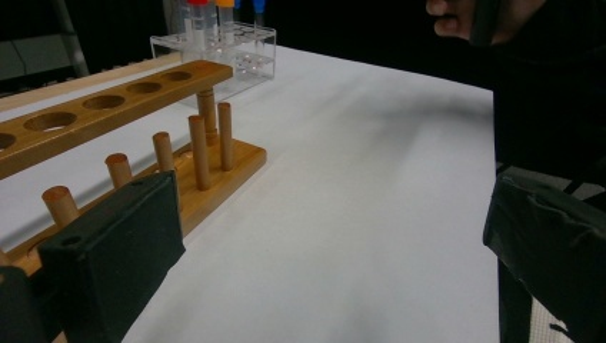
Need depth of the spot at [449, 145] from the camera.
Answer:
approximately 35.2 cm
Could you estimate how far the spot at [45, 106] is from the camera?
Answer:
approximately 35.9 cm
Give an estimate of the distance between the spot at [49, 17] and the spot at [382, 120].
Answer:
approximately 216.2 cm
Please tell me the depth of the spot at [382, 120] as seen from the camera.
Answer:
approximately 39.4 cm
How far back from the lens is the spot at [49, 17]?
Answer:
approximately 171.7 cm
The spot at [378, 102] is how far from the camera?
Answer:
approximately 44.4 cm
